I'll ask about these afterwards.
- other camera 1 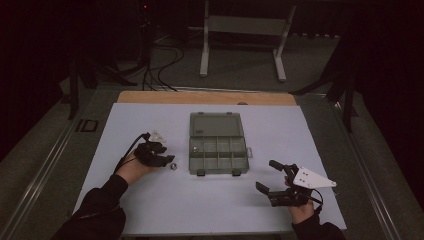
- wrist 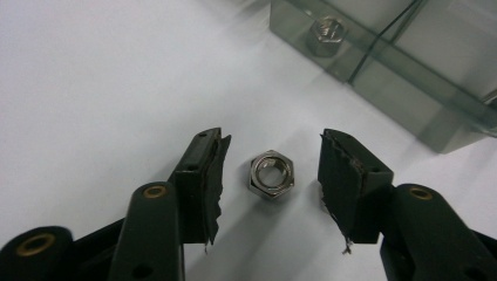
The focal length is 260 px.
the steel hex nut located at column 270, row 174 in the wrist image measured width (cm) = 2.1
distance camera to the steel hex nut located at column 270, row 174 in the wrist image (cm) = 13.0
